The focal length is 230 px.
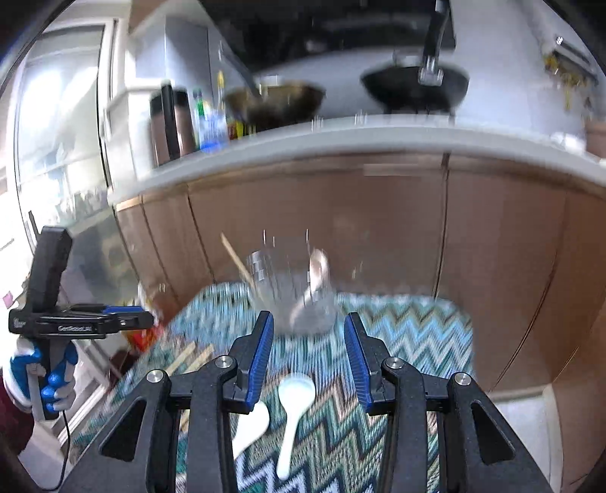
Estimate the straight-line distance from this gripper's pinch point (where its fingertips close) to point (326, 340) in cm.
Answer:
28.2

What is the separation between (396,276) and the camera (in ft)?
1.428

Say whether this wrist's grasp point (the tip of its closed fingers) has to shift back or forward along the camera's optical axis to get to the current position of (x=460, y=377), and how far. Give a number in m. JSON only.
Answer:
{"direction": "back", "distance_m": 0.067}

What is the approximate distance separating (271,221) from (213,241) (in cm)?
18.9

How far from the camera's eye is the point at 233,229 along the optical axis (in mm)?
515

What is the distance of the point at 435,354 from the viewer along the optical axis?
30.2 centimetres

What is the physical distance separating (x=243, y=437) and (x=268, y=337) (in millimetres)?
254

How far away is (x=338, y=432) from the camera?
0.236 meters

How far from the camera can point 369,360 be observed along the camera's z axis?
79 mm

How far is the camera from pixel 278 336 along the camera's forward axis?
41.0 cm

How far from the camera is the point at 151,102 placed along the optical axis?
469 millimetres

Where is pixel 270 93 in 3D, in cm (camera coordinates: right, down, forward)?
(-9.7, -42.0, 48.1)

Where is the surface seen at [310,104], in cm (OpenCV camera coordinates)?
(0.5, -44.0, 56.7)

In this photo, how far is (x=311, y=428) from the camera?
247mm

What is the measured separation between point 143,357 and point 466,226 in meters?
0.673

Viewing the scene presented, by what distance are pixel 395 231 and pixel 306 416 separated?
33.0 cm

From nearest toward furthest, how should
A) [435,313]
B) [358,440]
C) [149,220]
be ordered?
[358,440] < [435,313] < [149,220]

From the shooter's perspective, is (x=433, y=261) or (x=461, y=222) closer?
(x=461, y=222)

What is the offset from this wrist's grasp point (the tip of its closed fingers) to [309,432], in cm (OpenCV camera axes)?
(0.0, 18.9, 11.1)

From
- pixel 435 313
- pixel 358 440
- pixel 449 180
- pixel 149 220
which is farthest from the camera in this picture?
pixel 149 220

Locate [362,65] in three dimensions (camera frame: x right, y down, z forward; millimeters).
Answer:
(211, -754, 662)

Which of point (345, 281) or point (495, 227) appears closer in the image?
point (495, 227)

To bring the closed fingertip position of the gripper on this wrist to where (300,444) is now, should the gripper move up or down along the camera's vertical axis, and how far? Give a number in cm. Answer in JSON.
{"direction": "down", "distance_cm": 19.8}

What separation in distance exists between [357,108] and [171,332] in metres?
0.958

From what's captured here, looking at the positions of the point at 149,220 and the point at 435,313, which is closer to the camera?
the point at 435,313

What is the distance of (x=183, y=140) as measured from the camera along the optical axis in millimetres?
548

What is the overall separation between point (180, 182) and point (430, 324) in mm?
635
